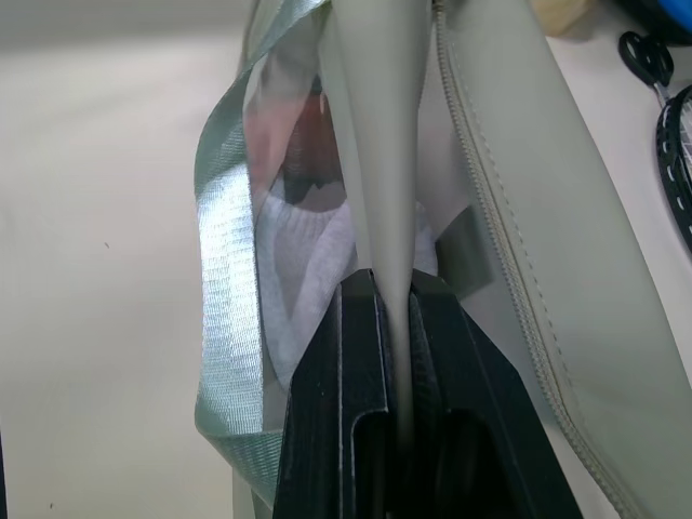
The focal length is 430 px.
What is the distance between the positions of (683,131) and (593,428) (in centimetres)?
46.3

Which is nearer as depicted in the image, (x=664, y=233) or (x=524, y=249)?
(x=524, y=249)

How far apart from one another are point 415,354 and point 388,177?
0.033 metres

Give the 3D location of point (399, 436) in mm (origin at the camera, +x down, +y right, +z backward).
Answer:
(28, 9, -66)

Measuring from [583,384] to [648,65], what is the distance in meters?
0.502

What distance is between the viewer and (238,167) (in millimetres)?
141

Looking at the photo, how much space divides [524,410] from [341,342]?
0.028m

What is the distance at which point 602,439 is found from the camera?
7.5 cm

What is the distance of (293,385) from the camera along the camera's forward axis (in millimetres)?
63

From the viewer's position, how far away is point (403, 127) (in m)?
0.083

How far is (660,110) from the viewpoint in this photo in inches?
16.62

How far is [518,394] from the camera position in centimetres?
6.1

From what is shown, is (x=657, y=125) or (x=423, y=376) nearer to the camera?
(x=423, y=376)

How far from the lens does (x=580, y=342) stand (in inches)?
3.17

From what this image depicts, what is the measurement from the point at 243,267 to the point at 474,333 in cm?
8.2

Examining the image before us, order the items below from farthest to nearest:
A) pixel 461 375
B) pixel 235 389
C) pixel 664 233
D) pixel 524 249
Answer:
pixel 664 233, pixel 235 389, pixel 524 249, pixel 461 375

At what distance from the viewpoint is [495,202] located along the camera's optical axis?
89 millimetres

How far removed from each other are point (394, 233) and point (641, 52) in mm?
517

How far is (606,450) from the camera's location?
0.246ft

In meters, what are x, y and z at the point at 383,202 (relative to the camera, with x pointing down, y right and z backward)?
(-0.011, 0.008, -0.080)

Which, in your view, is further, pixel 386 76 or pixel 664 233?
pixel 664 233

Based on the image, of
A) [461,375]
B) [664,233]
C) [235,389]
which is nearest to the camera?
[461,375]

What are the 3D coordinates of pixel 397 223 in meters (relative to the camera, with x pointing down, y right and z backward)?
(-0.007, 0.011, -0.079)
